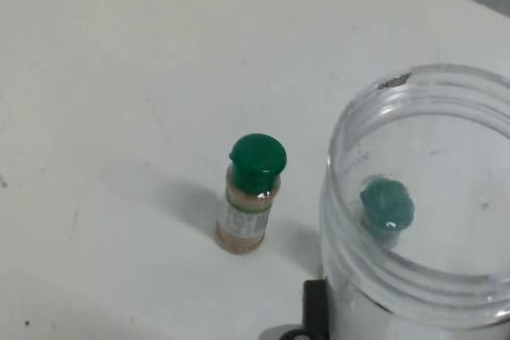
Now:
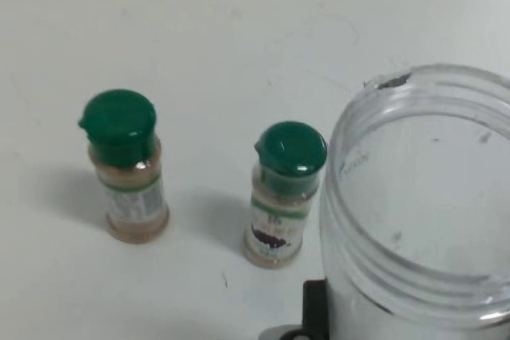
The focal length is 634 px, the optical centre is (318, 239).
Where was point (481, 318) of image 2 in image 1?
moved
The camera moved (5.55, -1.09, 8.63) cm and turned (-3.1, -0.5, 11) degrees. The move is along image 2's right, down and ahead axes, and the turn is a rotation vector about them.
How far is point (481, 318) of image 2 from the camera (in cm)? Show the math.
In image 1: it moved, so can't triangulate
Estimated depth ~ 15.0 cm
